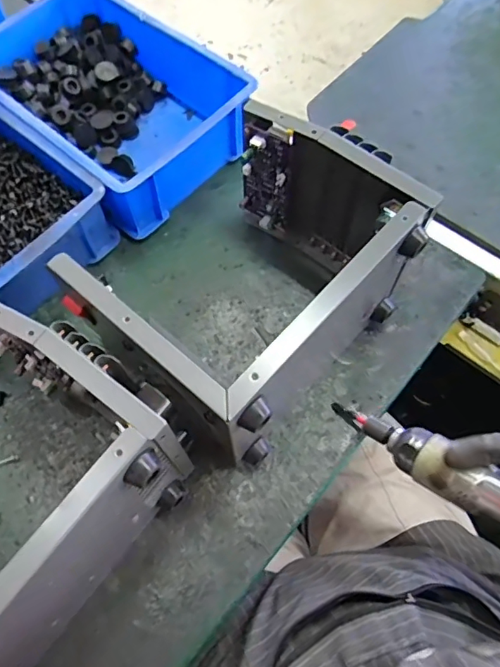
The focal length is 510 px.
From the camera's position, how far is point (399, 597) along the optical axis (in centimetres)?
42.3

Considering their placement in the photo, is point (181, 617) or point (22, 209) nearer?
point (181, 617)

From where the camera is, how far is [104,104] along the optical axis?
60.4cm

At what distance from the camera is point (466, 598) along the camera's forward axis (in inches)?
16.83

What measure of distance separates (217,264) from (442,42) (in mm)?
425

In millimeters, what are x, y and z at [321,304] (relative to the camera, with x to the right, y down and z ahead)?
(48, -20, 348)

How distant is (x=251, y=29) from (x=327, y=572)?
79.7cm

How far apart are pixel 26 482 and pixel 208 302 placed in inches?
9.33

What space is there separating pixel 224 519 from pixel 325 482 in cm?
9.3

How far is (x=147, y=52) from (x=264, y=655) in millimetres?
652

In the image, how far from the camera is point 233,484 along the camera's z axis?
0.439 meters

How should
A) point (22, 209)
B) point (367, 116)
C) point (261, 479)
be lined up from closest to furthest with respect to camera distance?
point (261, 479) < point (22, 209) < point (367, 116)

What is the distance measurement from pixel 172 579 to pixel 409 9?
2.753ft

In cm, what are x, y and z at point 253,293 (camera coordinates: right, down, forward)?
(0.3, -4.1, 52.2)

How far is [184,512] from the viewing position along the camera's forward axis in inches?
16.93

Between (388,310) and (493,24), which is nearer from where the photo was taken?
(388,310)

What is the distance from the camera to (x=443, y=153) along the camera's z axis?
61.0 cm

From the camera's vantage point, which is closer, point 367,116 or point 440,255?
point 440,255

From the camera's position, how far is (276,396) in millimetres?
472

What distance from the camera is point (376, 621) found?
1.337 feet

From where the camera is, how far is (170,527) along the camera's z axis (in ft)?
1.395

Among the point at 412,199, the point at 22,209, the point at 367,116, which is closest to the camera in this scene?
the point at 412,199

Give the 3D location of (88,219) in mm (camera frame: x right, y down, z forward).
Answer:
(-156, -110, 486)
